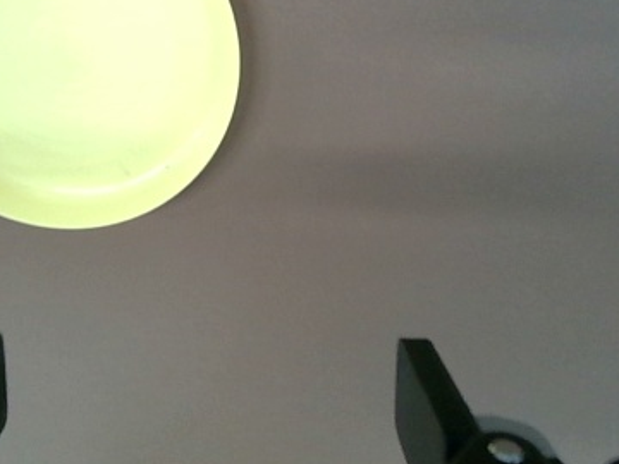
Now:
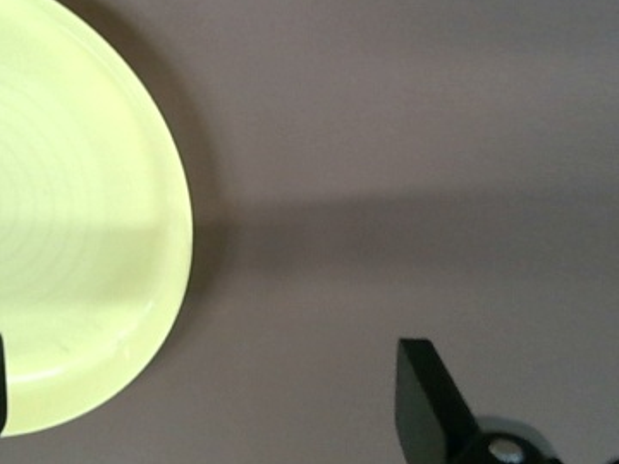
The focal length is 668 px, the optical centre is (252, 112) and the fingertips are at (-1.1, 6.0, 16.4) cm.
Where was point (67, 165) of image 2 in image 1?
[151, 37]
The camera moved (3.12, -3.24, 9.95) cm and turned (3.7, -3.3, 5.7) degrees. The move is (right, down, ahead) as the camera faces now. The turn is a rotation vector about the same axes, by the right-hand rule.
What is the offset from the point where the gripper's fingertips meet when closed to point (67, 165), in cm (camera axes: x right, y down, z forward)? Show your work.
In image 1: (151, 37)
Lens distortion: small
With the camera's turn undone = (151, 37) rotated by (-3.7, 3.3, -5.7) degrees = (186, 89)
Shift in x = 186 - 67 = 119 px
Pixels from centre = 186 - 252 = -66 px
Depth = (focal length · move right - pixels from centre · move ahead) / shift = (668 · 3.12 - (-66) · 9.95) / 119 = (2084.16 - (-656.7)) / 119 = 2740.86 / 119 = 23.0 cm
Right of the camera = (x - centre x) · depth / focal length = (67 - 252) · 23.0 / 668 = -6.4 cm
Down from the camera = (y - centre y) · depth / focal length = (165 - 112) · 23.0 / 668 = 1.8 cm
From the fingertips = (right, down, depth) - fingertips = (-6.4, 1.8, 23.0) - (-1.1, 6.0, 16.4) = (-5.3, -4.2, 6.6) cm
Is that point where the fingertips would close? no
